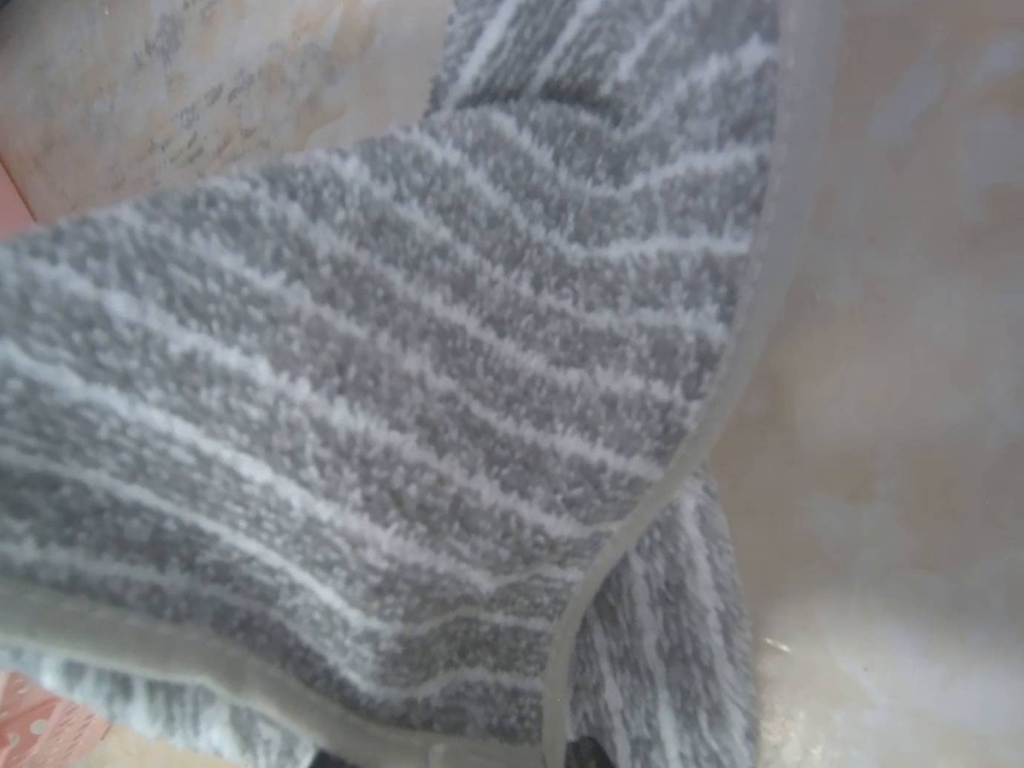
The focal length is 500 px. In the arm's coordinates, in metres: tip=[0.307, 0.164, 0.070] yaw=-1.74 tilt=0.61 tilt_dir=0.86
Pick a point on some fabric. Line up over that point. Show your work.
Fabric: pixel (261, 443)
Going straight down, the gripper lands at: (582, 607)
Offset right in the image ≈ -0.019 m
Offset up in the image ≈ 0.055 m
Image right, in the arm's axes = (cos(yaw), sin(yaw)) = (cos(-1.74), sin(-1.74)) = (-0.168, -0.986)
Image up, in the arm's axes = (-sin(yaw), cos(yaw)) = (0.986, -0.168)
Move = offset right * image right + offset up * image up = -0.019 * (-0.168, -0.986) + 0.055 * (0.986, -0.168) = (0.057, 0.009) m
Target = tip + move = (0.307, 0.164) + (0.057, 0.009) = (0.364, 0.173) m
Length of the move = sqrt(0.057^2 + 0.009^2) = 0.058 m
Lined up to begin with (within 0.02 m)? 0.058 >= 0.02, so no
